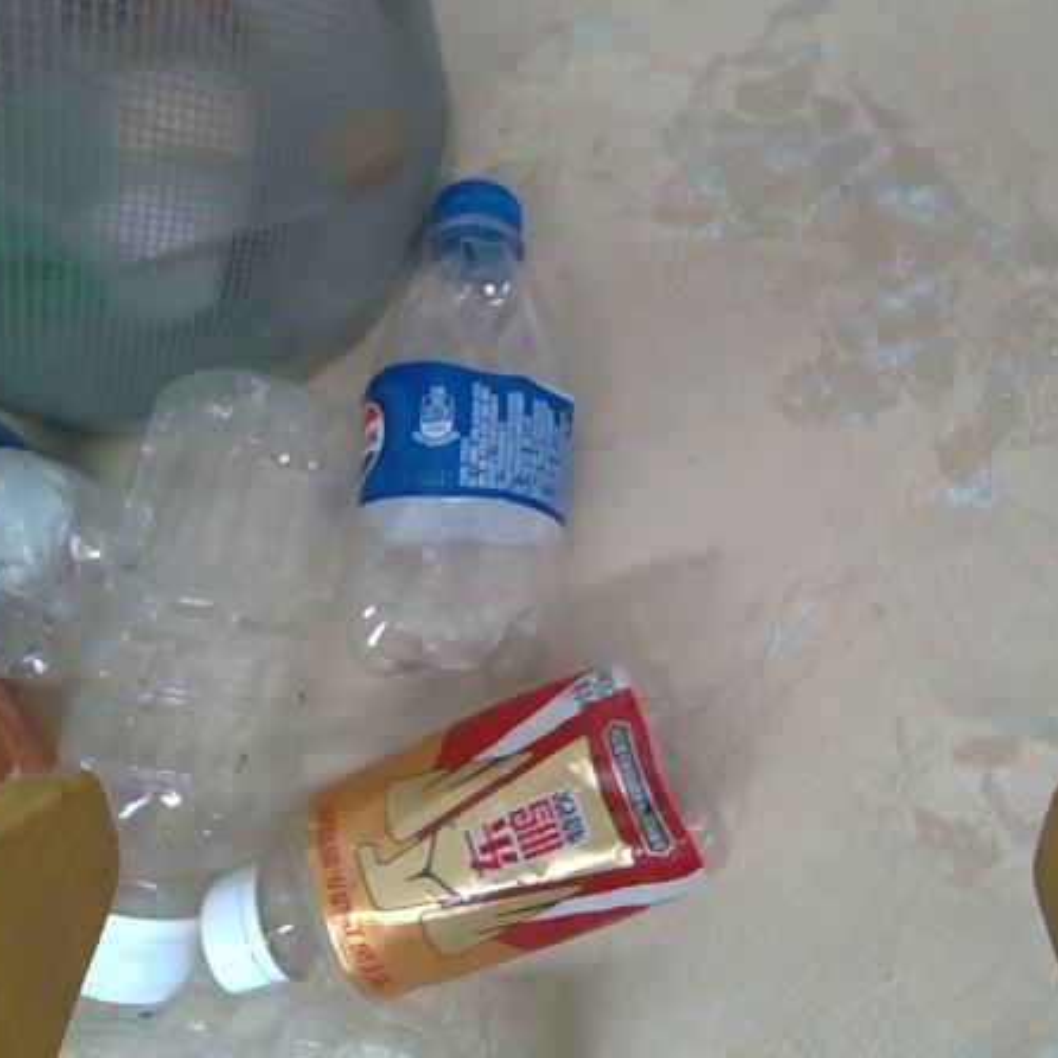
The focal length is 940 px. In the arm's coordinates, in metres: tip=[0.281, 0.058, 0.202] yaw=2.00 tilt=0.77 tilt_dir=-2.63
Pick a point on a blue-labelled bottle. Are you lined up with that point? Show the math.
Blue-labelled bottle: pixel (466, 406)
Spot straight below the gripper: (623, 793)
Error right in the picture: about -0.044 m
Error up in the picture: about 0.104 m
Picture right, in the arm's axes = (cos(yaw), sin(yaw)) = (cos(2.00), sin(2.00)) = (-0.416, 0.909)
Picture up, in the arm's axes = (-sin(yaw), cos(yaw)) = (-0.909, -0.416)
Move = error right * picture right + error up * picture up = -0.044 * (-0.416, 0.909) + 0.104 * (-0.909, -0.416) = (-0.076, -0.083) m
Target = tip + move = (0.281, 0.058) + (-0.076, -0.083) = (0.205, -0.025) m
Length of the move = sqrt((-0.076)^2 + (-0.083)^2) = 0.113 m
Lined up (within 0.02 m)? 0.113 >= 0.02, so no
